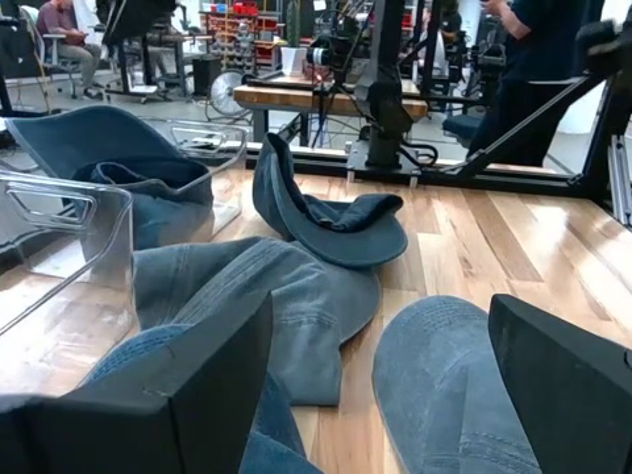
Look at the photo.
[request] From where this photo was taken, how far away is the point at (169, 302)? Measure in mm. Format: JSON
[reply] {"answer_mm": 349}
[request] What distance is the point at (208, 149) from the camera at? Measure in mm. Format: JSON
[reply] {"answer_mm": 833}
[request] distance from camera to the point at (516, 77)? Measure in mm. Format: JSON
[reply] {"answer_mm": 2248}
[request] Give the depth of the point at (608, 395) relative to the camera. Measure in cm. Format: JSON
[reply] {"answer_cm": 6.2}
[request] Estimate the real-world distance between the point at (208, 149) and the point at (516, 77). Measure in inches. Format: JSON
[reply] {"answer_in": 80.8}
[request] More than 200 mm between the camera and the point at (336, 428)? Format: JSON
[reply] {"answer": true}
